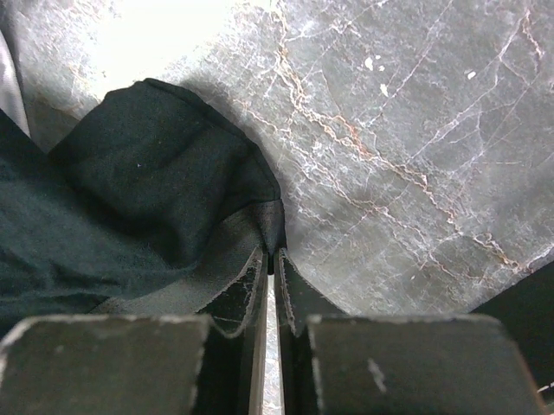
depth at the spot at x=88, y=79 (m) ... 0.13
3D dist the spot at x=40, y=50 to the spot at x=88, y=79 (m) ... 0.02
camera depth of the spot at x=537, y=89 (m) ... 0.12
